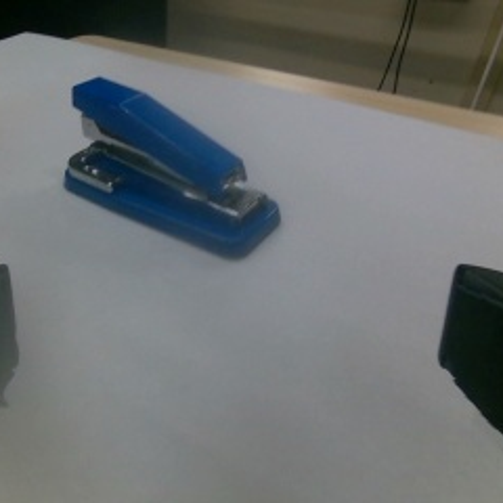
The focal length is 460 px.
> Grasp planning: width of the blue stapler at x=154, y=170 (cm)? Return JSON.
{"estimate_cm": 5.7}
> Let me know the depth of the blue stapler at x=154, y=170. In cm, please. Return JSON.
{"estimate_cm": 25.3}
